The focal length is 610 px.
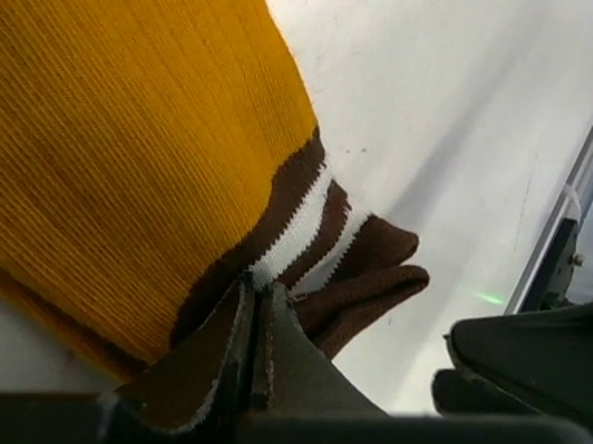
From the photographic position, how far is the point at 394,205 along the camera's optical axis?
0.717ft

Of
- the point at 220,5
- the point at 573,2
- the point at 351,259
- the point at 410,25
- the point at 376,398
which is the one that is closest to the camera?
the point at 220,5

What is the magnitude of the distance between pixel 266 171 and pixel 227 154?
0.056 ft

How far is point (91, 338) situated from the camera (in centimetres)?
10.9

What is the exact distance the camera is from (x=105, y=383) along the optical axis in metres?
0.12

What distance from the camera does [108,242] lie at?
4.07 inches

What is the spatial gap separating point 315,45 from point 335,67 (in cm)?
1.2

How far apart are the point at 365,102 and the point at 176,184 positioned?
90 millimetres

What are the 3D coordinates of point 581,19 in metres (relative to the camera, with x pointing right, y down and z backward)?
(0.184, -0.131, -0.392)

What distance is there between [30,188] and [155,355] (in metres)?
0.04

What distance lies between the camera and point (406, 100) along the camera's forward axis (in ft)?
0.68

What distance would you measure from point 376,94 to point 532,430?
0.536 ft

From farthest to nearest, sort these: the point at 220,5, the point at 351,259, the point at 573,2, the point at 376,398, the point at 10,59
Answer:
the point at 573,2, the point at 376,398, the point at 351,259, the point at 220,5, the point at 10,59

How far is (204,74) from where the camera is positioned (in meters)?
0.11

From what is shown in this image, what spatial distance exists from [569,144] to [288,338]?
1.342 feet

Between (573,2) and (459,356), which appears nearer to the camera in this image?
(459,356)

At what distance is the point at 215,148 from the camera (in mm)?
119

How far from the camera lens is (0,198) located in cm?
8.6

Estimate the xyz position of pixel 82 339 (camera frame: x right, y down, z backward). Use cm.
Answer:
(-3.8, 2.1, -10.7)

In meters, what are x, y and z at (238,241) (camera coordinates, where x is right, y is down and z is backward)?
(-0.013, 0.004, -0.131)

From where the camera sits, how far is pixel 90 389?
0.386 feet

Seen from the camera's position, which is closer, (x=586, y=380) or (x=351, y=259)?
(x=586, y=380)

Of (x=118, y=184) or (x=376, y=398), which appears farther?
(x=376, y=398)
